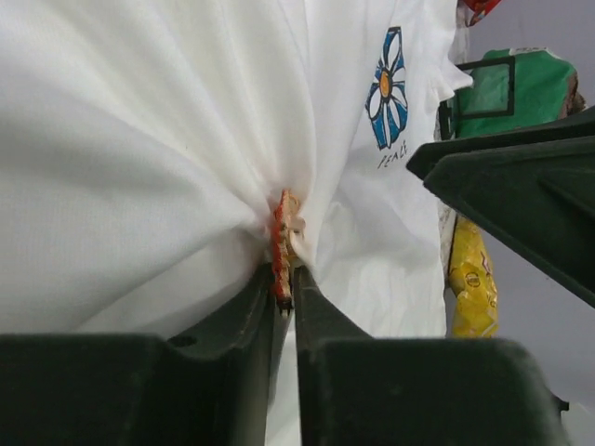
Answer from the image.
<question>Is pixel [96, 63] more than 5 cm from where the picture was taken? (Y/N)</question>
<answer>Y</answer>
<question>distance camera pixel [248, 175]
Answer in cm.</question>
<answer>11.9</answer>
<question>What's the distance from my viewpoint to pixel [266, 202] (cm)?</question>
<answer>12.8</answer>
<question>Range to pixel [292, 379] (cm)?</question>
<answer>16.7</answer>
